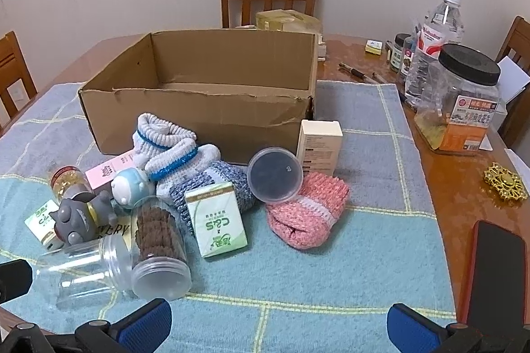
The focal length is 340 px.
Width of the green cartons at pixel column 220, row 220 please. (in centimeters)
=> 4.7 centimeters or so.
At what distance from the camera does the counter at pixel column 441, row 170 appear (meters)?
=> Looks like 0.426 meters.
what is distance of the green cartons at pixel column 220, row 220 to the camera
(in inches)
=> That's 12.2 inches.
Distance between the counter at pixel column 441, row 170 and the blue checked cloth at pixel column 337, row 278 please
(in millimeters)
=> Estimated: 240 millimeters.
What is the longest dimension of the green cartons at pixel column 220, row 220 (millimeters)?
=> It's 65 millimeters long.
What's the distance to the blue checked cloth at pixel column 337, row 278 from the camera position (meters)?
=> Approximately 0.313 meters.
